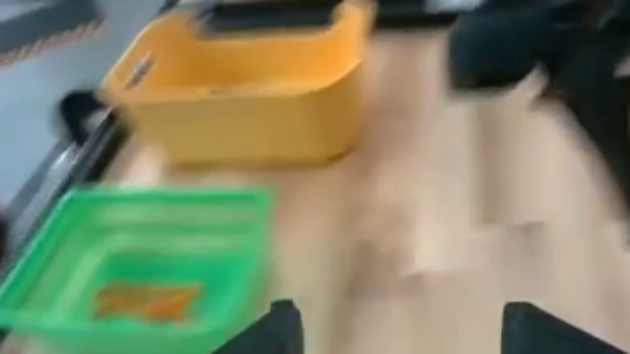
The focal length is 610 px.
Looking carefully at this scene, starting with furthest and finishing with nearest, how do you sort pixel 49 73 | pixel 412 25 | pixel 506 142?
pixel 49 73 > pixel 412 25 > pixel 506 142

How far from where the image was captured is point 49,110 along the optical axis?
2.391 m

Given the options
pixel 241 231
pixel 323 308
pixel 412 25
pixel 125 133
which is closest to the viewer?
pixel 323 308

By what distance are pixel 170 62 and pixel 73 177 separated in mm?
138

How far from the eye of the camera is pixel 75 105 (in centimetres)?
58.0

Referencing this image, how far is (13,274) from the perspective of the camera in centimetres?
37.4

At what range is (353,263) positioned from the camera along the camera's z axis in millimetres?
404

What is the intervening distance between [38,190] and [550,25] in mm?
2029

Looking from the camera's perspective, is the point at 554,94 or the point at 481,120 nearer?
the point at 554,94

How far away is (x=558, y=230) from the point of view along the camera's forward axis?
39.2cm

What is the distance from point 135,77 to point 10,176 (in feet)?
5.880

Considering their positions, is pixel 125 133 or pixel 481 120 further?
pixel 125 133

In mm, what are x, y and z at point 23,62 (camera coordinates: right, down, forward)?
(-1275, -498, 2763)

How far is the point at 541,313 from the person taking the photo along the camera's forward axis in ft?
0.314

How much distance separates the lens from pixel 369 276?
1.289 ft

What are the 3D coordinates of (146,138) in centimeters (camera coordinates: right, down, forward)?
(-13.5, -3.0, 50.1)

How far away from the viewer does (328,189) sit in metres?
0.467

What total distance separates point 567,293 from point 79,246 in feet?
1.071

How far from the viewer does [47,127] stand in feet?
7.530

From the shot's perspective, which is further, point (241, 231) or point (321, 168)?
point (321, 168)

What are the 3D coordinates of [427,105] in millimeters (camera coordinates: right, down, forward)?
(99, -62, 525)

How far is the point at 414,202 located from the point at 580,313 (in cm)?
14.2

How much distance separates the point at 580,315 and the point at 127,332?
0.845 feet
